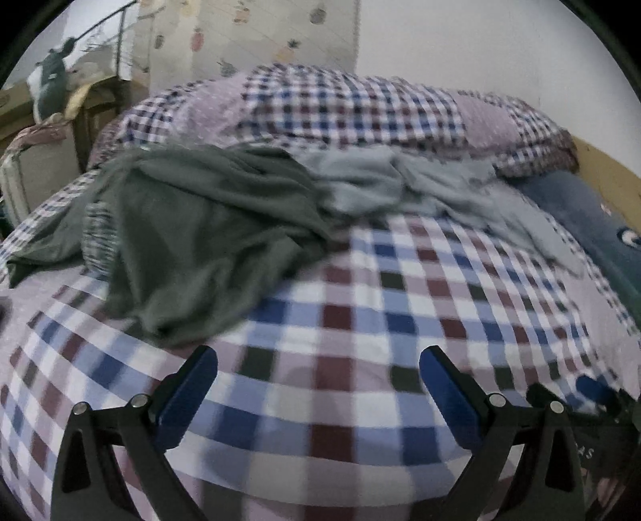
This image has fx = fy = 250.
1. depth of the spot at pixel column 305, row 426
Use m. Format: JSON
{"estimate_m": 0.112}
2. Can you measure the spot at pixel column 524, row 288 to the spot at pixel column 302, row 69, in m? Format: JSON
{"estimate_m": 0.870}
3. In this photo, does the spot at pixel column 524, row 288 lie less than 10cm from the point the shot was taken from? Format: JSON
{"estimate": false}
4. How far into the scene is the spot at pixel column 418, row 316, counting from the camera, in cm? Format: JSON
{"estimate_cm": 18.6}
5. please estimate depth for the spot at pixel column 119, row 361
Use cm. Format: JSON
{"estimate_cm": 12.0}
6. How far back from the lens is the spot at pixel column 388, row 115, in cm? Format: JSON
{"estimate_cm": 54.5}
